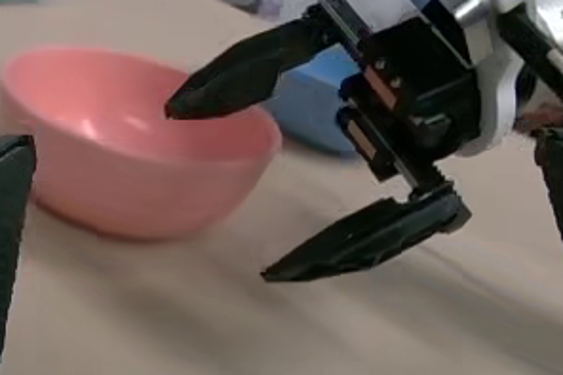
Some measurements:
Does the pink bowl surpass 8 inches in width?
no
